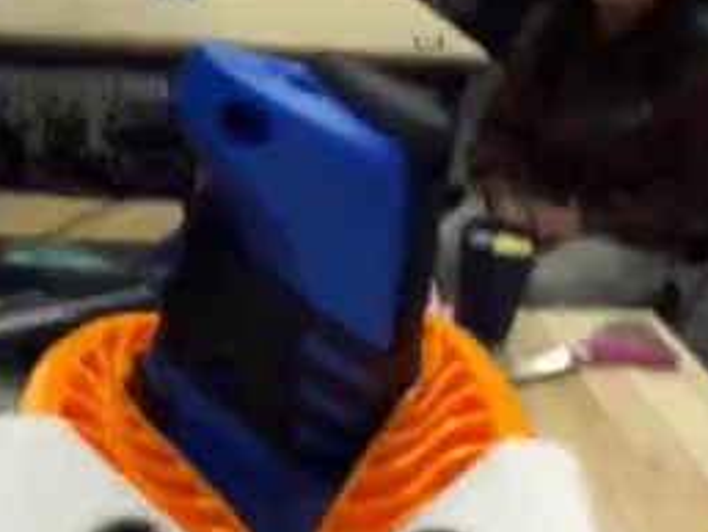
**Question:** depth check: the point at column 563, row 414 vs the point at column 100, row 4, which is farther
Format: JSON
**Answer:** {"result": "point at column 100, row 4"}

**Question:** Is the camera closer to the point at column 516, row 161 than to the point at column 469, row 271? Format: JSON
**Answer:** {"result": false}

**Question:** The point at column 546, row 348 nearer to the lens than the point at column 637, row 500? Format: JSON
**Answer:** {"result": false}

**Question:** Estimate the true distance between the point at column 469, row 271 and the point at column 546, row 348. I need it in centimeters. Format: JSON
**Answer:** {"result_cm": 13}

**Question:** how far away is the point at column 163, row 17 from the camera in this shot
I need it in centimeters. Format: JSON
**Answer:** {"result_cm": 191}

